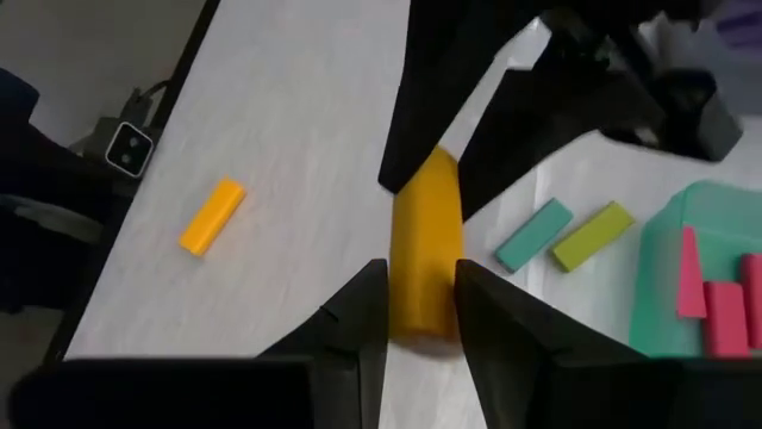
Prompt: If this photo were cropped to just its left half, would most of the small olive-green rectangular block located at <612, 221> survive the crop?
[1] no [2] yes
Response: [1]

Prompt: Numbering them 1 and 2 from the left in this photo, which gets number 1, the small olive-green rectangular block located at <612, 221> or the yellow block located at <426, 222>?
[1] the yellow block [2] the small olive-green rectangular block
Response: [1]

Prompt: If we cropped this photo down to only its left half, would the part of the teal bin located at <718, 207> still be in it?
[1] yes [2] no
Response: [2]

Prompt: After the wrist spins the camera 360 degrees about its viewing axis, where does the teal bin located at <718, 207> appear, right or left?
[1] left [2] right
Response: [2]

